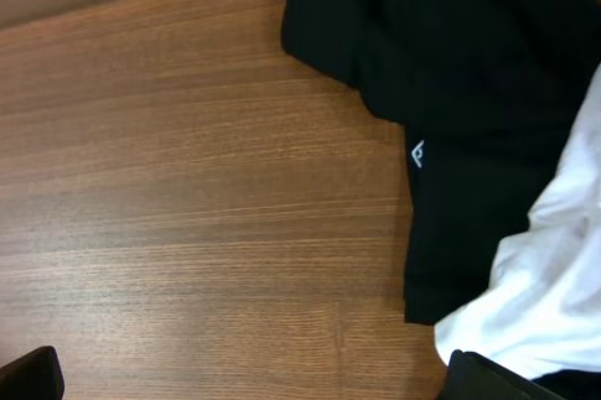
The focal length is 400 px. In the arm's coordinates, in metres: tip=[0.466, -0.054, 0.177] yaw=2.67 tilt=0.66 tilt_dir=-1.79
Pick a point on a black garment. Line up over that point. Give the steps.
Black garment: pixel (471, 68)
Going straight down, the gripper lands at: (316, 328)
Error right in the picture: about 0.101 m
Error up in the picture: about 0.158 m
Picture right, in the arm's axes = (cos(yaw), sin(yaw)) = (cos(2.67), sin(2.67)) = (-0.891, 0.454)
Picture up, in the arm's axes = (-sin(yaw), cos(yaw)) = (-0.454, -0.891)
Move = error right * picture right + error up * picture up = 0.101 * (-0.891, 0.454) + 0.158 * (-0.454, -0.891) = (-0.162, -0.095) m
New position = tip + move = (0.466, -0.054) + (-0.162, -0.095) = (0.304, -0.149) m
Distance to move = sqrt((-0.162)^2 + (-0.095)^2) = 0.188 m
Lined up already (within 0.02 m)? 0.188 >= 0.02, so no
